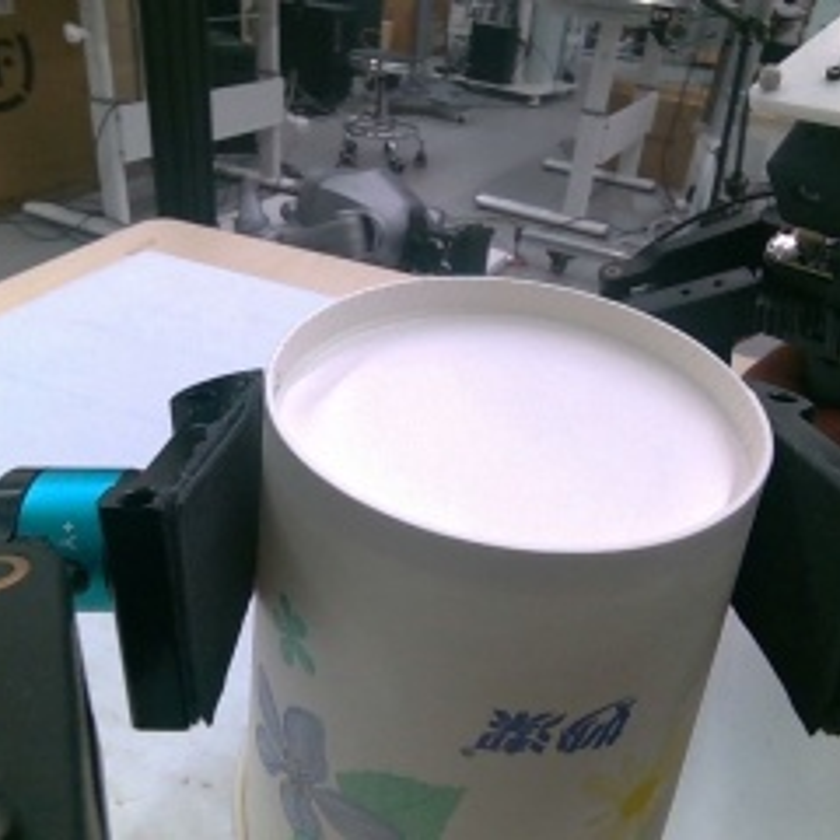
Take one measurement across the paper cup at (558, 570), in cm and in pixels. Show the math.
Real span ≈ 5.2 cm
Opposite edges: (260, 551), (732, 582)
Span in pixels = √((732 − 260)² + (582 − 551)²) = 473 px
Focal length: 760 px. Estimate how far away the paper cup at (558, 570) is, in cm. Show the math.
Depth = focal length × real span ÷ span in pixels = 760 × 5.2 ÷ 473 = 8.4 cm
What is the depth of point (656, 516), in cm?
8.0
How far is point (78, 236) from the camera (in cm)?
223.6
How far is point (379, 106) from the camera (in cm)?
347.2
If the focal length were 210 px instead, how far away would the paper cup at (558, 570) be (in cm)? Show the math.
Depth = focal length × real span ÷ span in pixels = 210 × 5.2 ÷ 473 = 2.3 cm
